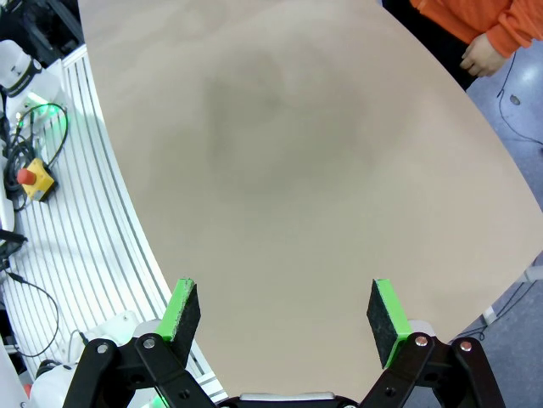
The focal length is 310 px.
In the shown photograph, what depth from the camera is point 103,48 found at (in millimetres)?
555

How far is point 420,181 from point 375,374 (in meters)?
0.288

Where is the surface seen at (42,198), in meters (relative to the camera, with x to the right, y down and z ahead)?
(-0.598, -0.031, 0.645)

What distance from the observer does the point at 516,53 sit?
4.826 feet

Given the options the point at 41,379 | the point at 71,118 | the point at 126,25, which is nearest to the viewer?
the point at 41,379

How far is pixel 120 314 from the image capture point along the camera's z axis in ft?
1.819

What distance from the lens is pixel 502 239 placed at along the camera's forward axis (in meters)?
0.398

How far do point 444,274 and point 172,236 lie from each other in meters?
0.403

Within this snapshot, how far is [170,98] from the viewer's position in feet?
1.636

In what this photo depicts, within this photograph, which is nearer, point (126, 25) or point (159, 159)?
point (159, 159)

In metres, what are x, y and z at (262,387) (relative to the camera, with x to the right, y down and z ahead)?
(-0.015, 0.244, 0.381)

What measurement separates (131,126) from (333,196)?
362mm

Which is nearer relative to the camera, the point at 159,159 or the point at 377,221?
the point at 377,221

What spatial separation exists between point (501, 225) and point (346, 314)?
0.957 feet

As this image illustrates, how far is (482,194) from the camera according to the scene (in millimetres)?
417

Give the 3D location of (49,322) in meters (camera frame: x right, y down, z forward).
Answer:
(-0.537, 0.268, 0.569)

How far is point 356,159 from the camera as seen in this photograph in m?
0.446

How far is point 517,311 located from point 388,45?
1.424 meters

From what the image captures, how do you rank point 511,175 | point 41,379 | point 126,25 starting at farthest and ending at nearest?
1. point 126,25
2. point 511,175
3. point 41,379

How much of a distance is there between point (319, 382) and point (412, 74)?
520mm

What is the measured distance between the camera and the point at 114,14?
58.3cm

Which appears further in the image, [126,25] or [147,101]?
[126,25]

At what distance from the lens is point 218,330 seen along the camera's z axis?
40.4 cm
